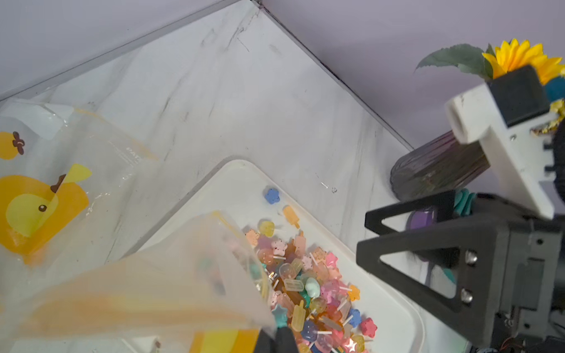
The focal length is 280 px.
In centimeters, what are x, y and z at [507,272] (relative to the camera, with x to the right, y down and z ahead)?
(11.5, 4.6, 14.3)

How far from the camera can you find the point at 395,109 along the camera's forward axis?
2.050 ft

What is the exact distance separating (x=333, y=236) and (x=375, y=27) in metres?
0.393

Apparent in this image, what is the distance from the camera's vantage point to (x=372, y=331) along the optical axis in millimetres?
387

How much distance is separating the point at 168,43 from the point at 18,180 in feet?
1.042

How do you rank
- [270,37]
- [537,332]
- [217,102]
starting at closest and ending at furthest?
[537,332] < [217,102] < [270,37]

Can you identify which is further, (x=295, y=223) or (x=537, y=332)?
(x=295, y=223)

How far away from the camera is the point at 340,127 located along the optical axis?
1.797 feet

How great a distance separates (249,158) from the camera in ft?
1.517

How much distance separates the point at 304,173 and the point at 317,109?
138mm

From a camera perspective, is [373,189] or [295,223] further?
[373,189]

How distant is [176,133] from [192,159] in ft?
0.158

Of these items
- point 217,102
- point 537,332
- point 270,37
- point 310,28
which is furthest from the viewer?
point 310,28

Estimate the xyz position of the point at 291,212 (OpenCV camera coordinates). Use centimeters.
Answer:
(1.3, 5.3, 43.6)

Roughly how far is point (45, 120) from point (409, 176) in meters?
0.535

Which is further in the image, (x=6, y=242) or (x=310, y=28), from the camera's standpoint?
(x=310, y=28)

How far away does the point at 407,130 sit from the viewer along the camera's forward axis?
634 mm

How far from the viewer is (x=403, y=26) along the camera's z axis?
0.523 meters

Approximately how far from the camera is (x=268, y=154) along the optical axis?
1.561ft

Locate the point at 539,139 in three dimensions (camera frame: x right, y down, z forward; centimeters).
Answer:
(16.0, -2.1, 17.6)

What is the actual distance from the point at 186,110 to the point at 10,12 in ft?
0.755

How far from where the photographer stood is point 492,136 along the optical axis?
18.0cm

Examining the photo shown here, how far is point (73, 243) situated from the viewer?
13.44 inches
